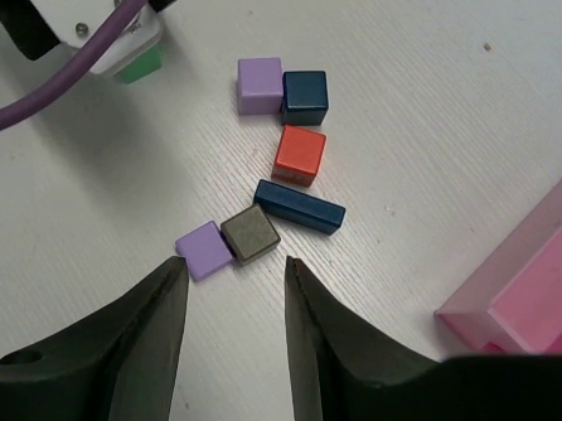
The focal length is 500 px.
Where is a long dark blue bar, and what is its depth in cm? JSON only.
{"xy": [300, 207], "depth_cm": 32.3}
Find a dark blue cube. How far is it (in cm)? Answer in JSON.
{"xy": [305, 95], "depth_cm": 33.8}
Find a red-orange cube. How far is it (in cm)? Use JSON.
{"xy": [300, 153], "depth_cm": 32.8}
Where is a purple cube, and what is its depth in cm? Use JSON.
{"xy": [258, 86], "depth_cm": 33.7}
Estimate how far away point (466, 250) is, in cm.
34.9
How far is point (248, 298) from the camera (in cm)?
33.5
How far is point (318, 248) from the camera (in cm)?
34.4
